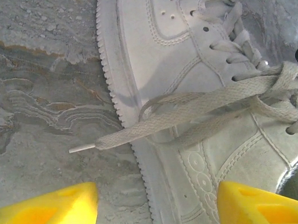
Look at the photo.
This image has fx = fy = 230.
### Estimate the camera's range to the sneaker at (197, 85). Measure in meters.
0.135 m.

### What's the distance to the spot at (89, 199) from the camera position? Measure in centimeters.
8.5 cm.

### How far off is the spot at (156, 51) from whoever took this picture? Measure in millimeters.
145 mm.

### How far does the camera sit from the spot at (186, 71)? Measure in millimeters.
139 mm.

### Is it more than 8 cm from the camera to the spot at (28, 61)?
Yes.

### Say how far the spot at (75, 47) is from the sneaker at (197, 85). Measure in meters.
0.092 m.

